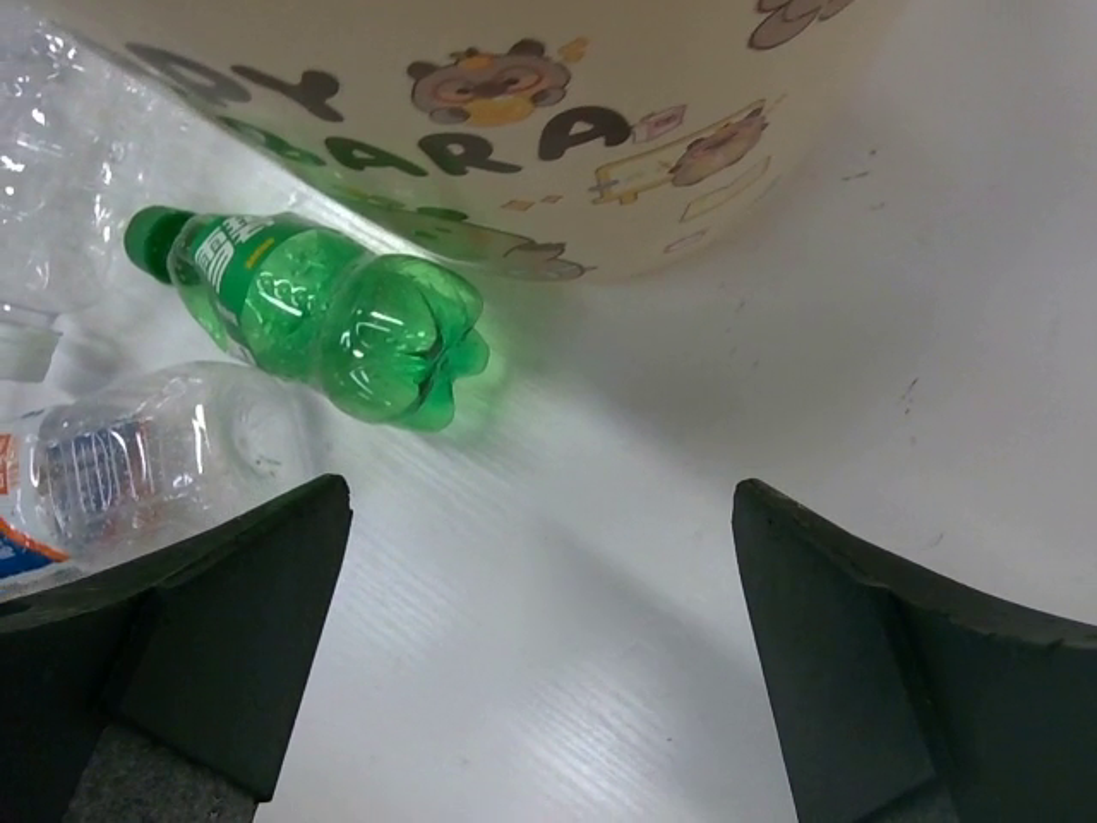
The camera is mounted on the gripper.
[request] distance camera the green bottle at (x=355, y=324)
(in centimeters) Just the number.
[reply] 22.2
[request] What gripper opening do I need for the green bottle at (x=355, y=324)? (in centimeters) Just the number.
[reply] 5.5
